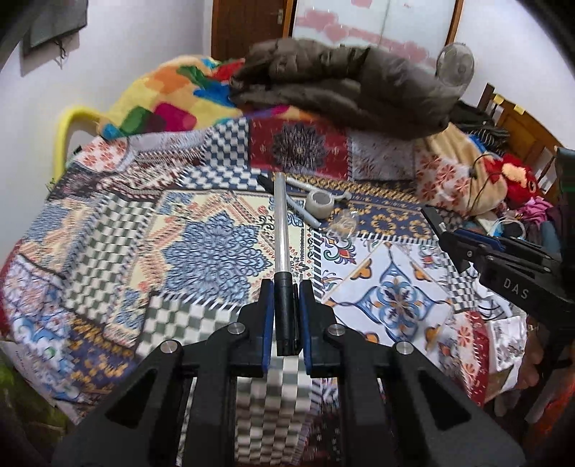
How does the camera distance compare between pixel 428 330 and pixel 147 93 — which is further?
pixel 147 93

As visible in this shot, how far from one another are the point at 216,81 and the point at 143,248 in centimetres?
60.8

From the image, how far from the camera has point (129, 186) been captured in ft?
1.039

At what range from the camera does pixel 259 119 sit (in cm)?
39.9

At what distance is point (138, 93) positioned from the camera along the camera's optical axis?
1.457 ft

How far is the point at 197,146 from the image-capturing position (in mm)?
435

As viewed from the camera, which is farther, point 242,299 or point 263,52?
point 263,52

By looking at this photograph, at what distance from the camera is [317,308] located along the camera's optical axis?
94 millimetres

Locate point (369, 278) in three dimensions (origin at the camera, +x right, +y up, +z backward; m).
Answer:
(0.101, -0.058, -0.257)

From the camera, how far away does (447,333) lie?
211mm

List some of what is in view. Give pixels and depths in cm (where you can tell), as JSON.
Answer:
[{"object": "clear pen", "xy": [281, 222]}, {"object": "bright blanket", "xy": [169, 97], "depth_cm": 45.7}, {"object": "marker", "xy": [302, 214], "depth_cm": 30.0}, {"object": "white stick", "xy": [311, 188], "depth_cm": 33.3}, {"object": "patchwork bed cover", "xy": [215, 251], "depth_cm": 26.0}, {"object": "yellow chair", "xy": [68, 126]}]

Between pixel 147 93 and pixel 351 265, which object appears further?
pixel 147 93

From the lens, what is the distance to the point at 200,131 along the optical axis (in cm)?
44.5

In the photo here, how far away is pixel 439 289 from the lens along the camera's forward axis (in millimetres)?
252

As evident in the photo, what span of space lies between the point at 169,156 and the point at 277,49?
16.06 inches

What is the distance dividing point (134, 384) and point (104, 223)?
0.334m

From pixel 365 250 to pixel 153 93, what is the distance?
0.664 m

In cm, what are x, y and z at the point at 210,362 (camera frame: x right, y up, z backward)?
(-2.5, -4.2, -5.9)
